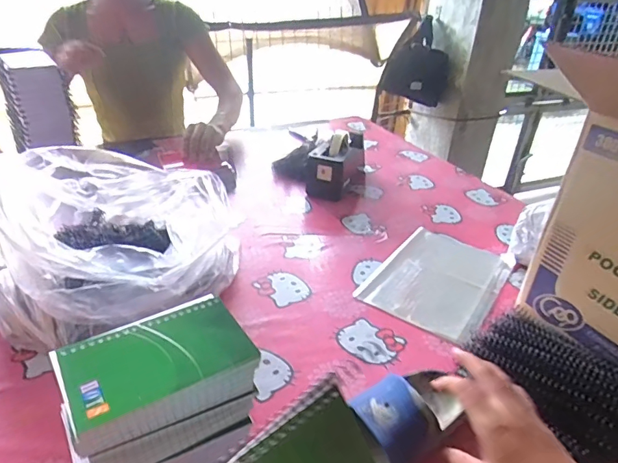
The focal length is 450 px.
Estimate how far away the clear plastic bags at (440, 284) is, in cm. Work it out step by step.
Endpoints: (380, 264), (488, 314)
Real span ≈ 19.2 cm
Span in pixels = √((488 - 380)² + (314 - 264)²) = 119 px
Depth = focal length · real span / span in pixels = 450 · 19.2 / 119 = 72.6 cm
